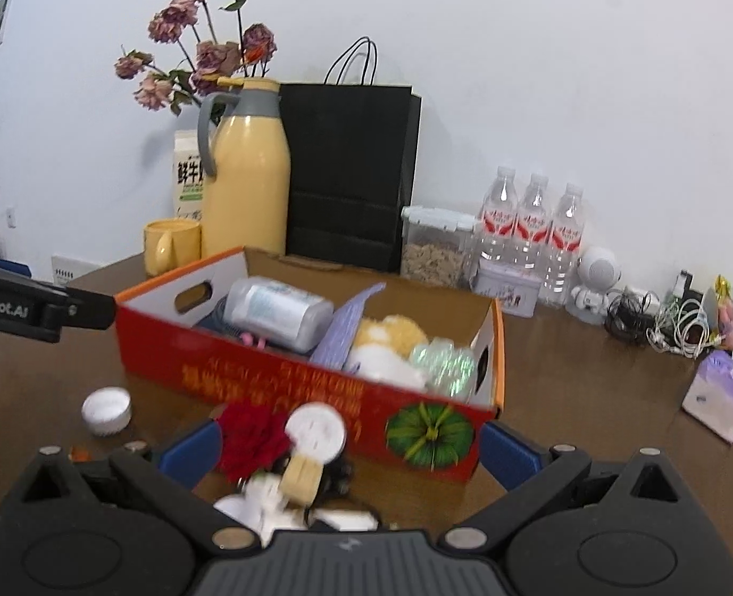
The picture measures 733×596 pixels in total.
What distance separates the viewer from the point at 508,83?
23.78 inches

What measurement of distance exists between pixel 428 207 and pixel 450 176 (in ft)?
0.24

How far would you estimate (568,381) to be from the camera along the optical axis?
1.367 feet

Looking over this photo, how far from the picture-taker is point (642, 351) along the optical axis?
534mm

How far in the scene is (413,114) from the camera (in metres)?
0.59

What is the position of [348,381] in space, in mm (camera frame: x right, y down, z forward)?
(-12, 53, 247)

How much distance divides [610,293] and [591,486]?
687mm

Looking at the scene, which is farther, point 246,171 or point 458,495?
point 246,171

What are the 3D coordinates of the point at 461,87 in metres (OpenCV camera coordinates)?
(0.174, -0.384, 0.632)

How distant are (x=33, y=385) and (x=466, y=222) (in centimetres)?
61.0

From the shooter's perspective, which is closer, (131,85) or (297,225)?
(297,225)

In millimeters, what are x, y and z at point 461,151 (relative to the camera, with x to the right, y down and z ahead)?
(173, -267, 672)

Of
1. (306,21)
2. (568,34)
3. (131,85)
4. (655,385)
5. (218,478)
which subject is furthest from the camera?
(131,85)

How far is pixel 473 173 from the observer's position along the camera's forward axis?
67.9cm

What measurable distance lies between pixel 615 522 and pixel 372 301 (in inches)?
16.68

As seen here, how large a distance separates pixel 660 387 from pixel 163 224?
31.75 inches

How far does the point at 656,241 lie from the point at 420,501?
0.68 meters

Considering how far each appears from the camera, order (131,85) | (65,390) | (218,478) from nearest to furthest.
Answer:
(218,478), (65,390), (131,85)

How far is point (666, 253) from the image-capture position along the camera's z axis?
23.67 inches

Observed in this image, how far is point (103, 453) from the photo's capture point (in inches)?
8.77

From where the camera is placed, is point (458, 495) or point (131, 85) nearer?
point (458, 495)

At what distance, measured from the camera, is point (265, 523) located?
0.19 metres

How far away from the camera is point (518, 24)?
55.7cm
